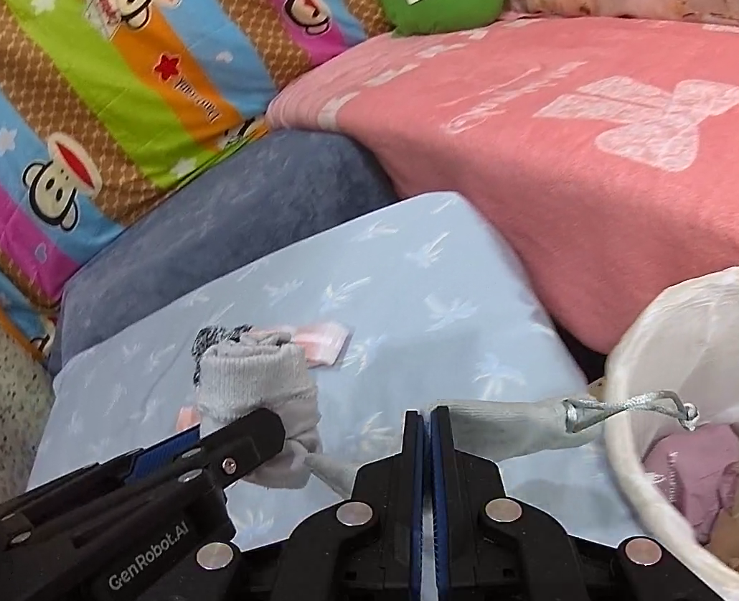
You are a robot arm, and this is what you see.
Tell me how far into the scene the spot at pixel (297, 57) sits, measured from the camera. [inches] about 40.9 in
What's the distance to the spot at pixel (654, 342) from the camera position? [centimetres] about 25.9 cm
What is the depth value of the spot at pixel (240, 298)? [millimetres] about 514 mm
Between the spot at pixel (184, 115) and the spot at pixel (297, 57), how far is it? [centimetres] about 32.9 cm
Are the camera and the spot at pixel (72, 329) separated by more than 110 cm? no
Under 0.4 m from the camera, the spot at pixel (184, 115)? no
